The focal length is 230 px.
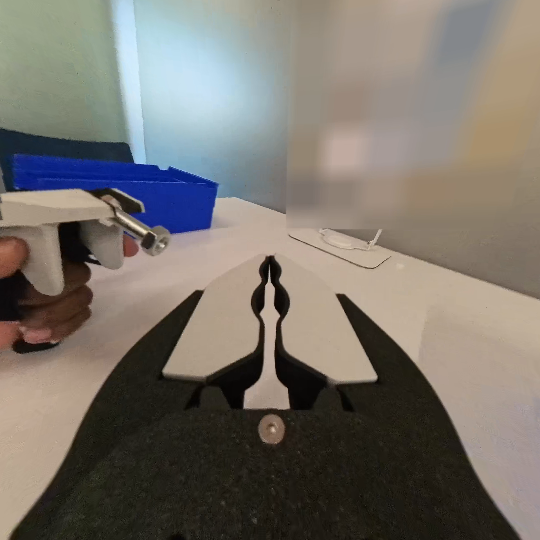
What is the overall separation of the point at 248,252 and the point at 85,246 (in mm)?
276

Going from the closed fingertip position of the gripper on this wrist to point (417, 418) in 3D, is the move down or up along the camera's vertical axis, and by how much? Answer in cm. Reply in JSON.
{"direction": "down", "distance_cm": 4.6}

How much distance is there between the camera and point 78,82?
959 mm

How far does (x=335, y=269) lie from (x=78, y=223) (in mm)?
379

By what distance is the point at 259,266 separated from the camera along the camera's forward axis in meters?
0.110

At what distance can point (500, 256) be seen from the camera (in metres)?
0.480

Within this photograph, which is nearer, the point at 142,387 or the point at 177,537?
the point at 177,537

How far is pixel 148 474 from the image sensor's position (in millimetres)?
42

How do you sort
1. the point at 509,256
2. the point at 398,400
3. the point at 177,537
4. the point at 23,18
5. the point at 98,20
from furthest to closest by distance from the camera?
the point at 98,20, the point at 23,18, the point at 509,256, the point at 398,400, the point at 177,537

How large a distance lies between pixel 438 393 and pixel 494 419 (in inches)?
1.67

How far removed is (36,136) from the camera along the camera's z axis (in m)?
0.830

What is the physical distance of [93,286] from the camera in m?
0.273

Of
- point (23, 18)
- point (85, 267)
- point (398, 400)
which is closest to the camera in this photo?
point (398, 400)

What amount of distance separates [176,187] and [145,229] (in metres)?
0.307

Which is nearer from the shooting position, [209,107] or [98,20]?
[209,107]

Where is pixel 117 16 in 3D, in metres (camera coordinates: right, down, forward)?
(-0.653, -1.087, 0.971)

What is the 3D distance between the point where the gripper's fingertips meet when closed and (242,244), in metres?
0.328

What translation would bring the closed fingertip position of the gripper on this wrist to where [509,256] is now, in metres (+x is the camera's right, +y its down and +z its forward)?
(0.500, -0.017, 0.329)

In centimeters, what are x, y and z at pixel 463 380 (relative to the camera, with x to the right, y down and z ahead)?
(20.0, 11.4, 23.4)

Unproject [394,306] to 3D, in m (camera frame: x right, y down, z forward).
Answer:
(0.190, 0.055, 0.345)

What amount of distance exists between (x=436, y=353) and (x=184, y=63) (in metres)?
1.182

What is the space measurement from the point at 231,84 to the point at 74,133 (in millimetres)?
783

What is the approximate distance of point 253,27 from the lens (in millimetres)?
662

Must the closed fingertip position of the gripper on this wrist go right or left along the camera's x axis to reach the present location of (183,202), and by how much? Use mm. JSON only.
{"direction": "left", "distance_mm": 161}

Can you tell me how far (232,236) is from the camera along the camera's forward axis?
0.492m

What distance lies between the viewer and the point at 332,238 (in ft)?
1.843

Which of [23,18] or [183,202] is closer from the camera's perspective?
[183,202]
